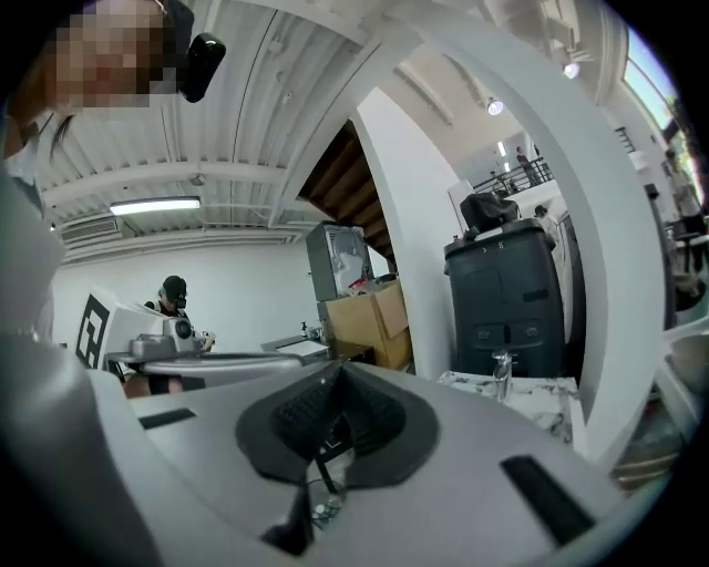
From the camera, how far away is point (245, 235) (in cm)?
251.3

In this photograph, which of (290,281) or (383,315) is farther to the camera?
(290,281)

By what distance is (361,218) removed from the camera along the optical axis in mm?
2434

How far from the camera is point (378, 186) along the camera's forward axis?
39.13 inches

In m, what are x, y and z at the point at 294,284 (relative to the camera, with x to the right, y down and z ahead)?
(-1.060, 0.032, 3.216)

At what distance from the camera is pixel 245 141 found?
1235 mm

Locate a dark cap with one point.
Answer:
(173, 294)

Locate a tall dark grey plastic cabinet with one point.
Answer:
(506, 298)

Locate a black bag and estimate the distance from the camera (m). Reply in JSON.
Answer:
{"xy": [490, 208], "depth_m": 0.643}

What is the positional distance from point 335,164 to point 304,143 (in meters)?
0.479

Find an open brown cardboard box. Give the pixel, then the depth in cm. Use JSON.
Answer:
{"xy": [371, 322], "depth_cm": 90.3}

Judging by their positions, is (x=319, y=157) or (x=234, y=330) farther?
(x=234, y=330)

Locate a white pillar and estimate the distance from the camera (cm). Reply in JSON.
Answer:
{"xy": [417, 244], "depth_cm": 97.6}

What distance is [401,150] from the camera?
1.231 meters

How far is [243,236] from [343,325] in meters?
2.464

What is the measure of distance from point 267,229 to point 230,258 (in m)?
0.845

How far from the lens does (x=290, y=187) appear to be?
74.08 inches

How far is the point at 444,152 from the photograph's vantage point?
3.669 metres

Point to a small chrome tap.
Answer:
(502, 374)

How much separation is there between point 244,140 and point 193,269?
2.220 metres

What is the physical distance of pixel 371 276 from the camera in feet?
6.186

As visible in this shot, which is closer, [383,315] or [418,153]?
[383,315]

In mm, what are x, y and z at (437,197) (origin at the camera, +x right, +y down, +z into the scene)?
(874, -832, 1423)
